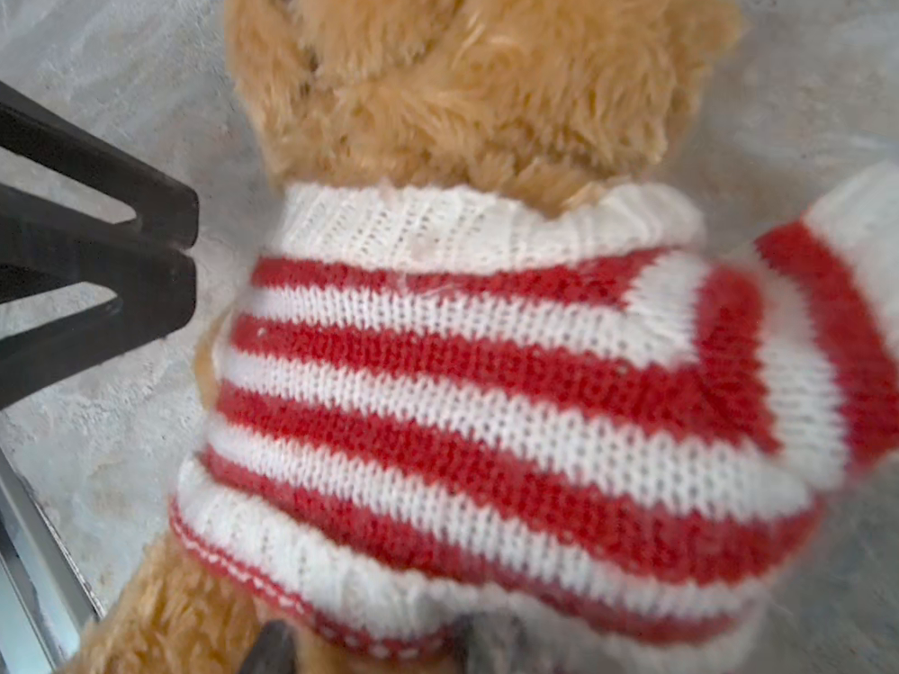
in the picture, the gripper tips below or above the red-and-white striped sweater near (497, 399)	Below
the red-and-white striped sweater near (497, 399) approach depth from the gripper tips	1.6 centimetres
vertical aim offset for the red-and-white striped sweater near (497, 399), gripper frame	3.3 centimetres up
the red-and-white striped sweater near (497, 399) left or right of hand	Right
